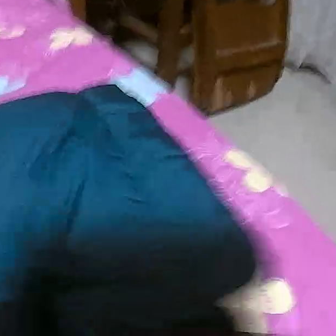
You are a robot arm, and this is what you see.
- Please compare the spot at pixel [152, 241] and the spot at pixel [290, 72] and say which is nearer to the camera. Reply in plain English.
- Of the spot at pixel [152, 241] and the spot at pixel [290, 72], the shallower in depth is the spot at pixel [152, 241].
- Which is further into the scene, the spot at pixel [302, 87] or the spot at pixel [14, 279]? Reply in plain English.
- In terms of distance to the camera, between the spot at pixel [302, 87] and the spot at pixel [14, 279] the larger belongs to the spot at pixel [302, 87].
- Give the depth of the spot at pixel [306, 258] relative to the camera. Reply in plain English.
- The range from the camera to the spot at pixel [306, 258] is 5.5 inches.
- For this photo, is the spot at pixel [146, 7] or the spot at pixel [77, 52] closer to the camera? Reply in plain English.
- Comparing the spot at pixel [146, 7] and the spot at pixel [77, 52], the smaller distance from the camera belongs to the spot at pixel [77, 52].
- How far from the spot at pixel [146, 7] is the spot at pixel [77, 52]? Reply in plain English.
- A string stretched from the spot at pixel [77, 52] to the spot at pixel [146, 7] would measure 27.2 inches.
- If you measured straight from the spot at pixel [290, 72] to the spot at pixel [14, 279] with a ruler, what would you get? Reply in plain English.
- The spot at pixel [290, 72] and the spot at pixel [14, 279] are 49.1 inches apart.
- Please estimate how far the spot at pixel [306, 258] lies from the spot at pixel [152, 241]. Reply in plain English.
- Between the spot at pixel [306, 258] and the spot at pixel [152, 241], the distance is 3.0 inches.
